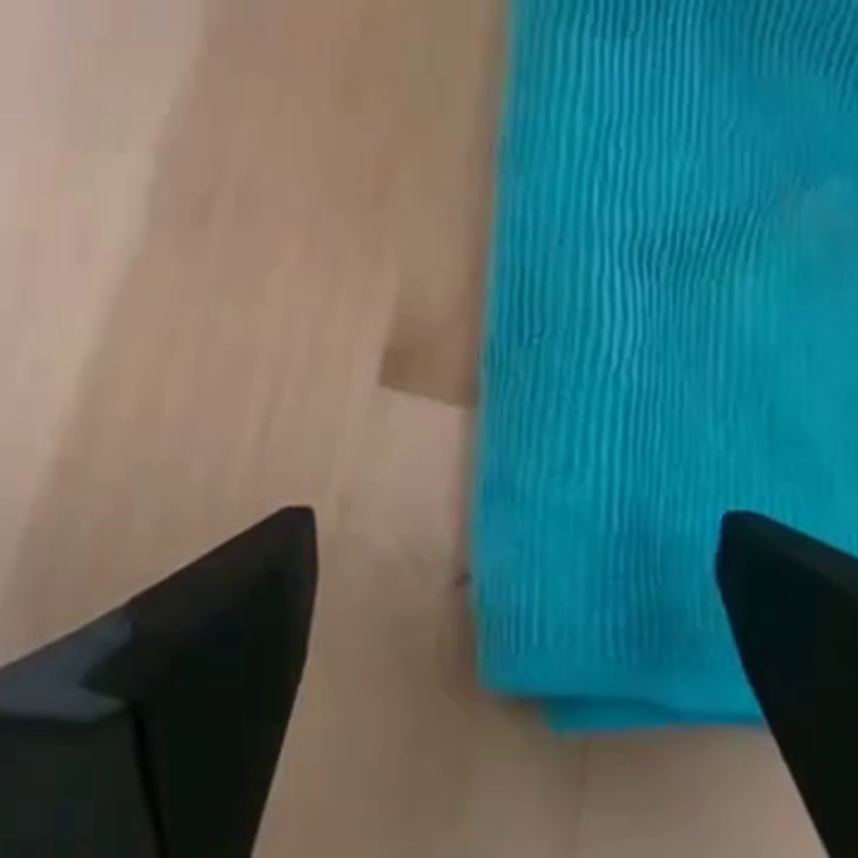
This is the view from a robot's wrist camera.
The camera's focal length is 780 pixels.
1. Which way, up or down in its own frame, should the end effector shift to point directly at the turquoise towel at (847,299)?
Up.
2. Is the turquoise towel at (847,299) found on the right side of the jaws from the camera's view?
Yes.
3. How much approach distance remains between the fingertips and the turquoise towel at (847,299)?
Approximately 4.5 cm.
